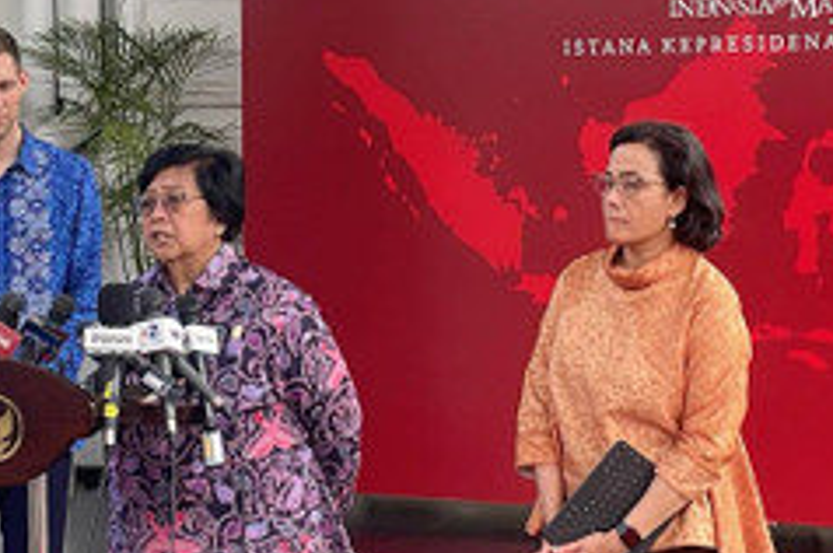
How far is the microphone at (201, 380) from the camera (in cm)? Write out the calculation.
Opposite edges: (201, 320), (208, 466)
Actual size parallel to the image plane ≈ 21.6 cm
Apparent size = √((208 − 201)² + (466 − 320)²) = 146 px
Focal length ≈ 2590 px
Depth = focal length × actual size / apparent size = 2590 × 21.6 / 146 = 383.2 cm
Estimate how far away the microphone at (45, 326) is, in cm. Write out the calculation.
Opposite edges: (54, 296), (54, 360)
Actual size parallel to the image plane ≈ 9.8 cm
Apparent size = 360 − 296 = 64 px
Depth = focal length × actual size / apparent size = 2590 × 9.8 / 64 = 396.6 cm
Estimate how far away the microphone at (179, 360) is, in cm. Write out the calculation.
Opposite edges: (167, 316), (167, 398)
Actual size parallel to the image plane ≈ 12.2 cm
Apparent size = 398 − 316 = 82 px
Depth = focal length × actual size / apparent size = 2590 × 12.2 / 82 = 385.3 cm
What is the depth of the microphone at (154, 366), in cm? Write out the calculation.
Opposite edges: (150, 281), (150, 414)
Actual size parallel to the image plane ≈ 19.7 cm
Apparent size = 414 − 281 = 133 px
Depth = focal length × actual size / apparent size = 2590 × 19.7 / 133 = 383.6 cm
